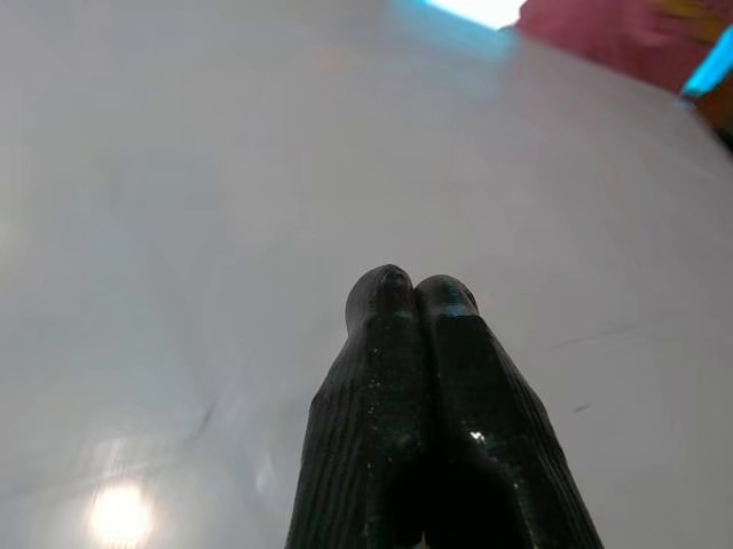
1. The spot at (274, 334) further away than the spot at (209, 437)?
Yes
2. Is the separation between the spot at (68, 463) and the camera under 6 cm?
No
3. Find the depth of the spot at (412, 345). (in centimetres)
About 6.8 cm
4. How far is the spot at (272, 454) from me, looking through this camera (centimetres)?
About 11.7 cm
5. Now determine: the spot at (87, 193) or the spot at (262, 478), which is farther from the camera?
The spot at (87, 193)
